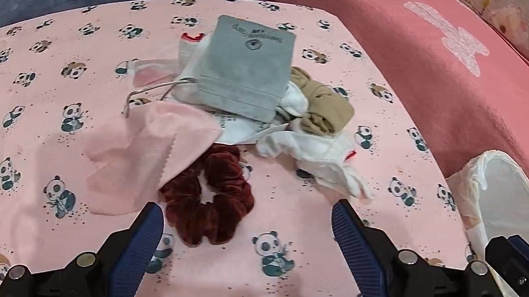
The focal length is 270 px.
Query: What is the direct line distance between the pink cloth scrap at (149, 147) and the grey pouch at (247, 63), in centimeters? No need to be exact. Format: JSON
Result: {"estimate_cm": 11}
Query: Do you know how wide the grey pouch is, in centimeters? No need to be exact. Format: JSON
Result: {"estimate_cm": 7}
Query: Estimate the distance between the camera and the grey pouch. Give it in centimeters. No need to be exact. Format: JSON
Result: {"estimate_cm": 22}
